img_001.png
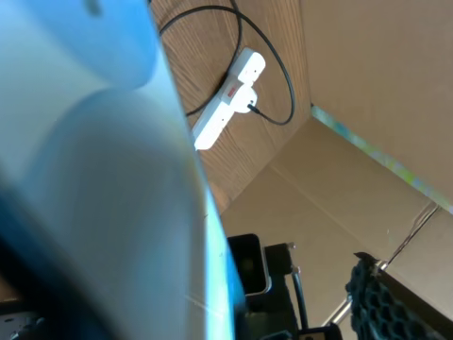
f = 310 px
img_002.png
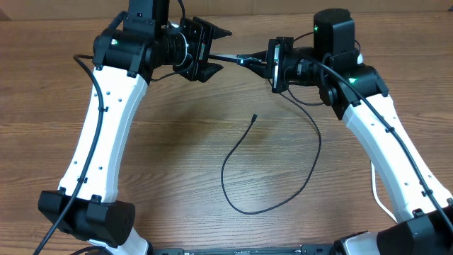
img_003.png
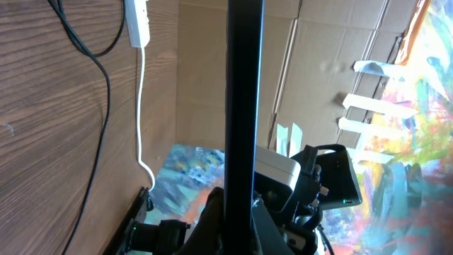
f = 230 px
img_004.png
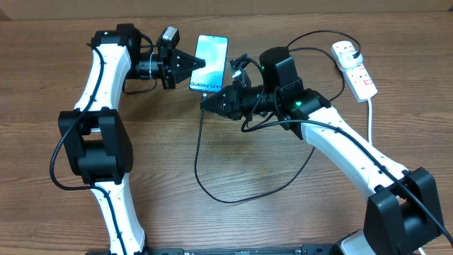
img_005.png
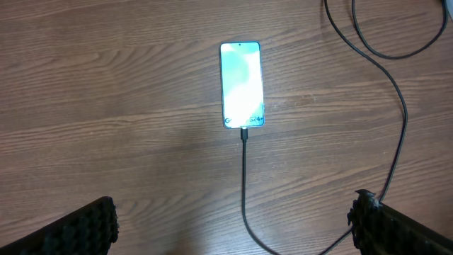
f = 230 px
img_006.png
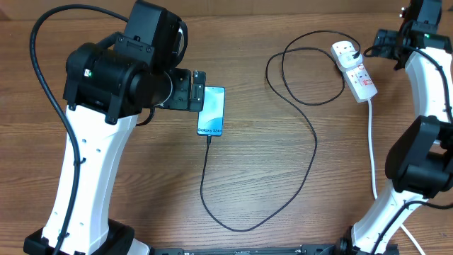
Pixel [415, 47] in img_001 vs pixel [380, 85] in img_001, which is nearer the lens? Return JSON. {"result": "pixel [415, 47] in img_001"}
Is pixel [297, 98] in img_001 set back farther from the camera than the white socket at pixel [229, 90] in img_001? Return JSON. {"result": true}
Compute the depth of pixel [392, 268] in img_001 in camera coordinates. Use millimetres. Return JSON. {"result_mm": 813}
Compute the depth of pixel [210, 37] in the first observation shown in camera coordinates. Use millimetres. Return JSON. {"result_mm": 469}
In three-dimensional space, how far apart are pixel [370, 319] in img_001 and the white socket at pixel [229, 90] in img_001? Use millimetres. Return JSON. {"result_mm": 491}
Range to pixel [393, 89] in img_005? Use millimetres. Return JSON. {"result_mm": 444}
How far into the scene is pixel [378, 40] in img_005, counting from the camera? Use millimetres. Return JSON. {"result_mm": 442}
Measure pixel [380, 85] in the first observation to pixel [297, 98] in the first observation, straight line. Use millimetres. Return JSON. {"result_mm": 257}
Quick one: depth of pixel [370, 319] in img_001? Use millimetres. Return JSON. {"result_mm": 74}
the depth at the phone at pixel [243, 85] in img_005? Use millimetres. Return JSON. {"result_mm": 426}
